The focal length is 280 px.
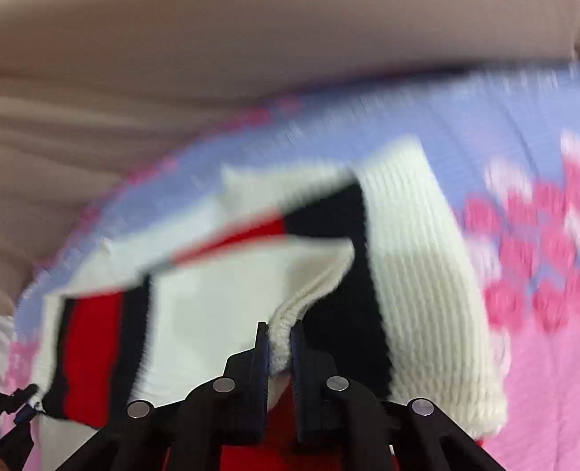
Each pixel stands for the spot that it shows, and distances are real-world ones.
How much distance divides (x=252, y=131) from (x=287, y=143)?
0.086m

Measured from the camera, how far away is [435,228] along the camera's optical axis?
0.137m

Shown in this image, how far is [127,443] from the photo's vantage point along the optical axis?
4.7 cm

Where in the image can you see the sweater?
[425,285]

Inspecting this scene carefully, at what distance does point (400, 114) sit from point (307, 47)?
0.119m

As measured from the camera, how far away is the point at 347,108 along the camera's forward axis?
0.281 meters

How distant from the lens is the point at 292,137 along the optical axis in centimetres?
28.3

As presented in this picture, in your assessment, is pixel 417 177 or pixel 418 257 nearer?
pixel 418 257

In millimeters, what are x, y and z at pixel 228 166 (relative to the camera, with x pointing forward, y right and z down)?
(300, -68, -78)

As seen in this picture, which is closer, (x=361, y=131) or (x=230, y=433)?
(x=230, y=433)

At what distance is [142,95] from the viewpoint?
11.24 inches

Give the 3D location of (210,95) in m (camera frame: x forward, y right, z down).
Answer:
(0.318, -0.099, -0.185)

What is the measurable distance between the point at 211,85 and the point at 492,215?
32.3 cm

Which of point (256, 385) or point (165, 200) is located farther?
point (165, 200)

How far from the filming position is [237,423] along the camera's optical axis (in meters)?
0.063

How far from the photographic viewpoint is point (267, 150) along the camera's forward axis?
0.285 meters

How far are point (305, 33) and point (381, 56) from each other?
92mm

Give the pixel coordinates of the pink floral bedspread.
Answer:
(554, 410)

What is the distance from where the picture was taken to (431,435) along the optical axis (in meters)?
0.051
